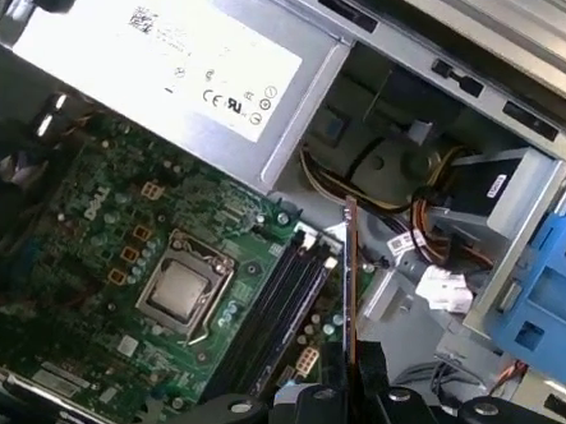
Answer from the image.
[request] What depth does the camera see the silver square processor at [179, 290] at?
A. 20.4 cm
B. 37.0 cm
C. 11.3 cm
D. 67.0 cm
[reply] B
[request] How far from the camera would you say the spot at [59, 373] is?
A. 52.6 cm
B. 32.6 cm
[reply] B
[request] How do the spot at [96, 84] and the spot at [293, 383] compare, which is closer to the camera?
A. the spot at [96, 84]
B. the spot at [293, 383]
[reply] A
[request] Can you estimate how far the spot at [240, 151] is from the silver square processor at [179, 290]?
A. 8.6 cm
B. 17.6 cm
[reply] B
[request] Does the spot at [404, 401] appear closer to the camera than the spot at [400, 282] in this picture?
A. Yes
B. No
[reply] A
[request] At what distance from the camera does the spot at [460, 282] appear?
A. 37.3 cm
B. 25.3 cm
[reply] B
